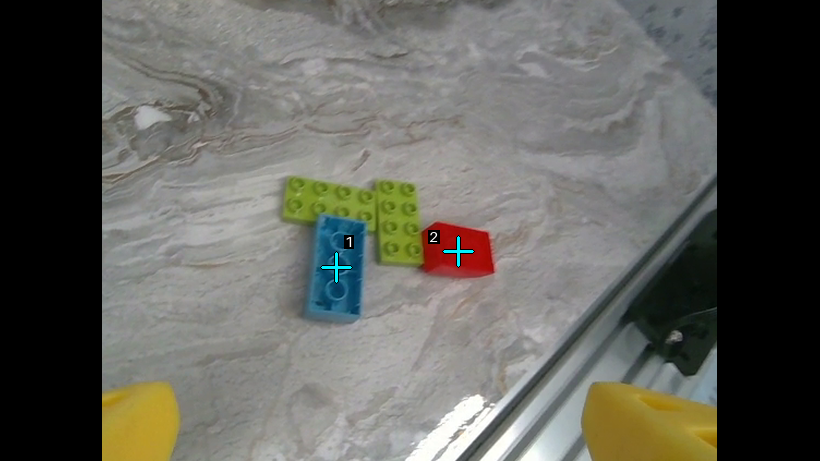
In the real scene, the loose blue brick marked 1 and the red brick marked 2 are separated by eight centimetres, point to point.
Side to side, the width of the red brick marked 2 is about five centimetres.
